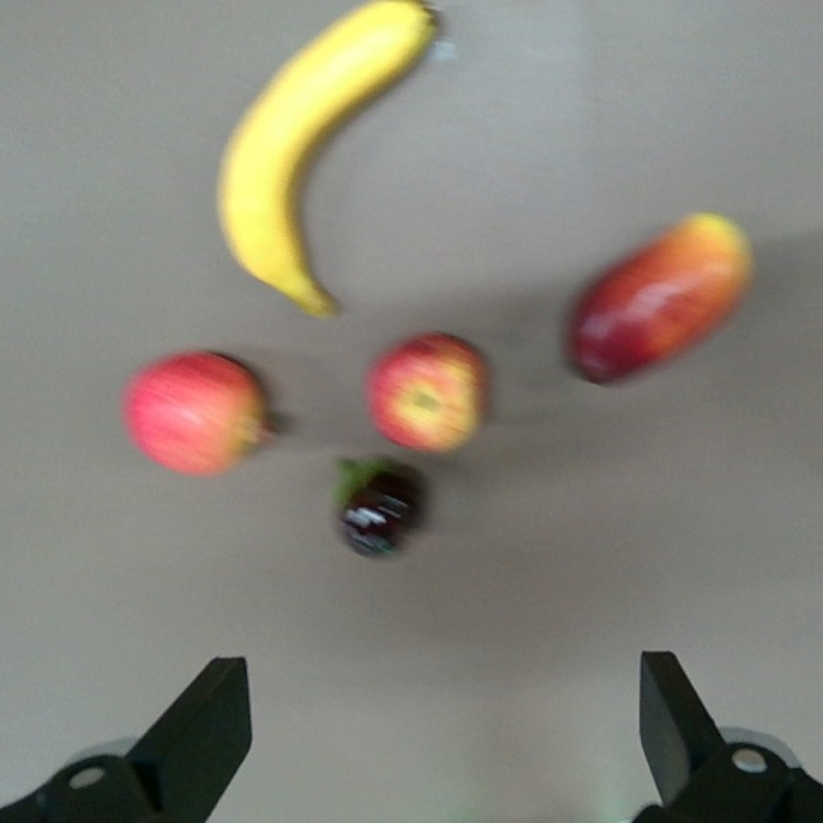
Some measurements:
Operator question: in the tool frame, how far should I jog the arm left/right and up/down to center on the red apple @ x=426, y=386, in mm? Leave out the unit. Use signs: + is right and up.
-28, 61

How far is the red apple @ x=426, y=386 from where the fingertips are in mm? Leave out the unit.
240

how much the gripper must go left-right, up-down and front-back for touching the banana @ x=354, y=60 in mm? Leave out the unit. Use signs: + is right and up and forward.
-63, 235, 207

